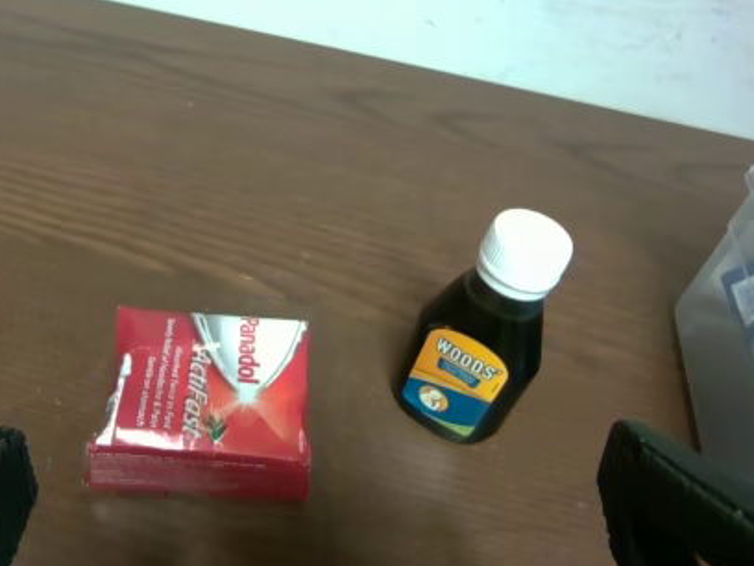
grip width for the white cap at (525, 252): 3 cm
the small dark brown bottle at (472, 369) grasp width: 5 cm
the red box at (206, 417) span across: 8 cm
